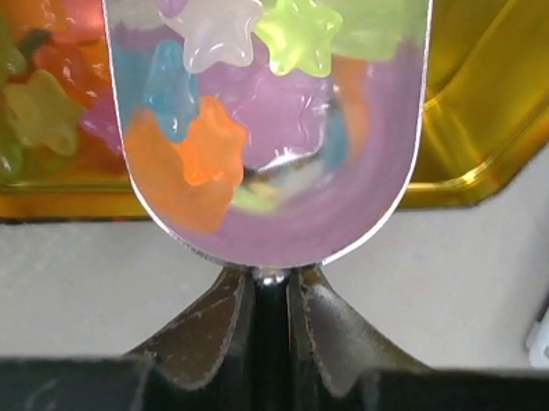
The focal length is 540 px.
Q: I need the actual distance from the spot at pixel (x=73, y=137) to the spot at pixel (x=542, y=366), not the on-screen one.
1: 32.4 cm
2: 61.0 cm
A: 1: 32.4 cm
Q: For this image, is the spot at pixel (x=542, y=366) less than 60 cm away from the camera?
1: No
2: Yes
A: 2: Yes
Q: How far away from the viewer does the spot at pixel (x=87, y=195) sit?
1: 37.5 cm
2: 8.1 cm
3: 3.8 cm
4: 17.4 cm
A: 4: 17.4 cm
